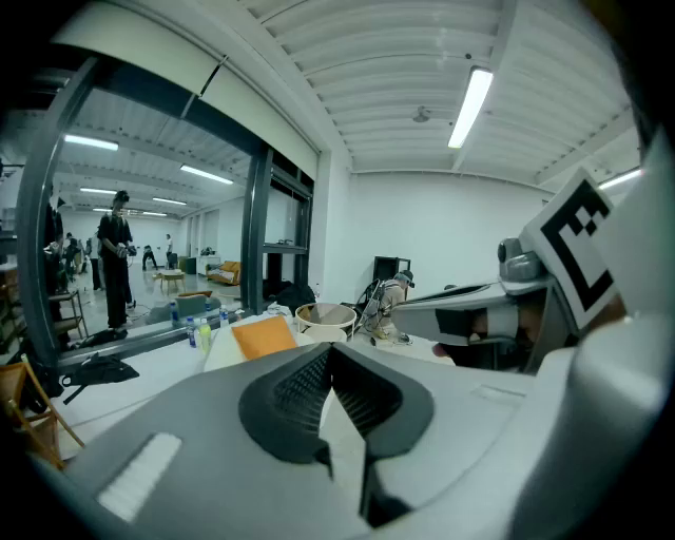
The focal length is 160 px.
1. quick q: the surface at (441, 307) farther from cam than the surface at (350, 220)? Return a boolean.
False
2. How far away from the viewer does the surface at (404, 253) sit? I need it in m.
2.78 m
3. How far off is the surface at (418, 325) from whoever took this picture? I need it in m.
0.12 m
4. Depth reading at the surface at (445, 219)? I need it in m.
2.48 m
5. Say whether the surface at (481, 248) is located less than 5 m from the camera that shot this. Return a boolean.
True
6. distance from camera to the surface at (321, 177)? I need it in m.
2.11 m
